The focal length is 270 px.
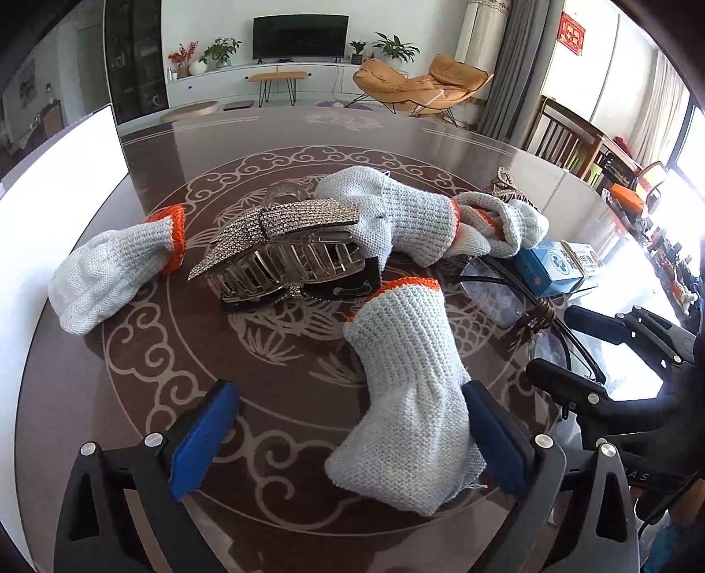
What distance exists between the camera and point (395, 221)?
0.146 metres

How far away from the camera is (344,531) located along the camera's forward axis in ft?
0.286

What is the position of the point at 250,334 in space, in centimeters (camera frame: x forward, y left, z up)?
(13.7, 5.0, -1.5)

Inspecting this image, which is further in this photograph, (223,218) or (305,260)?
(223,218)

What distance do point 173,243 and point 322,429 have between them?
0.121 metres

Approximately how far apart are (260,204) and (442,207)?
13.7 centimetres

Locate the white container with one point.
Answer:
[57,199]

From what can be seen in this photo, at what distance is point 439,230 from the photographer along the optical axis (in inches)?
5.87

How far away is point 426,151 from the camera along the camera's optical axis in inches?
11.79

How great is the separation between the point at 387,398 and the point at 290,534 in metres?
0.076

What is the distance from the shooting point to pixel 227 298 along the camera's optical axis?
0.139 m

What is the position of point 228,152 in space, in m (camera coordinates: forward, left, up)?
(0.255, 0.134, 0.177)

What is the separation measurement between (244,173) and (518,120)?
2548mm

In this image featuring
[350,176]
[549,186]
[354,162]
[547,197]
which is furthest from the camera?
[549,186]

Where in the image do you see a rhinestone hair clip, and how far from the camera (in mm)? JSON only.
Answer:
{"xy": [282, 247], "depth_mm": 117}

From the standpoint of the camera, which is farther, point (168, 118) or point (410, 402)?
point (168, 118)

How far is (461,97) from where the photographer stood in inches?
52.31

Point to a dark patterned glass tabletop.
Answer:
(273, 366)

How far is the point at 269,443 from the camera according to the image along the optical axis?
0.107 metres

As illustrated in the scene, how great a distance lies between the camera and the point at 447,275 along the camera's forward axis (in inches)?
6.88
